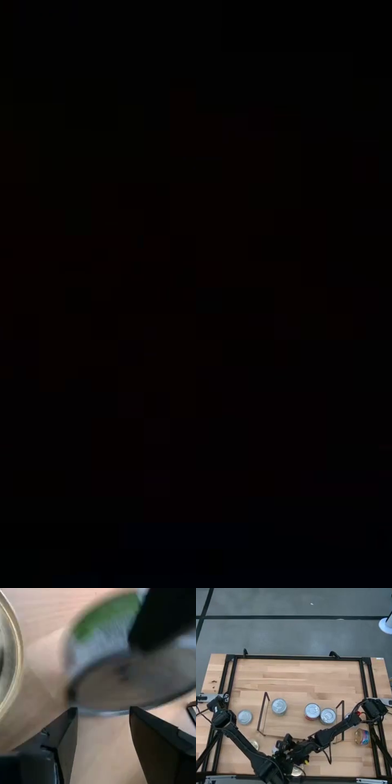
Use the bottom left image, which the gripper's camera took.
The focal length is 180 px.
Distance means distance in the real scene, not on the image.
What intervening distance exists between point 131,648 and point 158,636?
11 millimetres

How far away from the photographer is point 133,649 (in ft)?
0.225

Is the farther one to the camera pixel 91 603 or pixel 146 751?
pixel 91 603

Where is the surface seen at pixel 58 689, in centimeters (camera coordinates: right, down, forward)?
(-2.8, 0.3, 12.6)

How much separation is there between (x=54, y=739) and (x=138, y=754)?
0.050 meters

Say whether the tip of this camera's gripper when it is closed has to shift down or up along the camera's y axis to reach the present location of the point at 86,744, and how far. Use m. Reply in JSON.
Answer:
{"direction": "down", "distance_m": 0.024}

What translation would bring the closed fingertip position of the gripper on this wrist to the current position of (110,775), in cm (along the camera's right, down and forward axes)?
(0.8, 4.9, 2.5)

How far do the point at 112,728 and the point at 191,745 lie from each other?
0.085 meters

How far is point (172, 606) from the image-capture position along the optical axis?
57 mm

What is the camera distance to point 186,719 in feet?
0.701

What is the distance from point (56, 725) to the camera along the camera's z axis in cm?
7.9

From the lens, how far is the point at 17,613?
121 mm

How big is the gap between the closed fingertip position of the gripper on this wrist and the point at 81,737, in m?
0.029

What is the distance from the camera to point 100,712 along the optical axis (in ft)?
0.454

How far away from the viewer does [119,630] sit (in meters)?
0.070

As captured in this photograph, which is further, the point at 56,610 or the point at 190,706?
the point at 190,706

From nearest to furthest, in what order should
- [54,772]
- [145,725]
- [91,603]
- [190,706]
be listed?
1. [54,772]
2. [145,725]
3. [91,603]
4. [190,706]

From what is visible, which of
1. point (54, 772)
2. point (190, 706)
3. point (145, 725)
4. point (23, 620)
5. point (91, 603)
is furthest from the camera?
point (190, 706)

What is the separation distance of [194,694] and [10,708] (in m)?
0.221

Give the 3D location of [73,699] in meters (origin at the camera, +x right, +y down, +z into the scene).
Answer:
(-0.018, 0.010, 0.130)

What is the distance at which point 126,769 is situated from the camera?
0.145 metres

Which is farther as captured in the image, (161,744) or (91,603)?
(91,603)

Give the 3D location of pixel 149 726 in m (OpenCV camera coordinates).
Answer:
(0.023, 0.018, 0.081)

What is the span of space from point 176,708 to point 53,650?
15.0cm

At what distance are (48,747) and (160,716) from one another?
150mm

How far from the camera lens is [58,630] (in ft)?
0.453

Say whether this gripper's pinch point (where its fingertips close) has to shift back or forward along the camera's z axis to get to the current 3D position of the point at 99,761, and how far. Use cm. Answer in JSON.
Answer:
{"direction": "forward", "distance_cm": 2.2}
